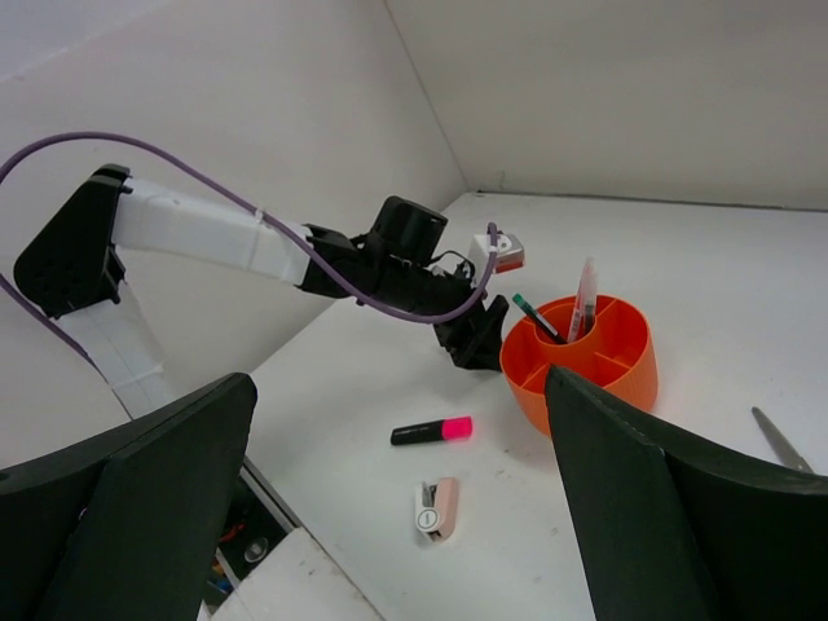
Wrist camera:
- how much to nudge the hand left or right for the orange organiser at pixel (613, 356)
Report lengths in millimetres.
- 204 millimetres to the right or so.
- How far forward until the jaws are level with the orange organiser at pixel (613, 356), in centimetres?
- It's 21.3 centimetres.
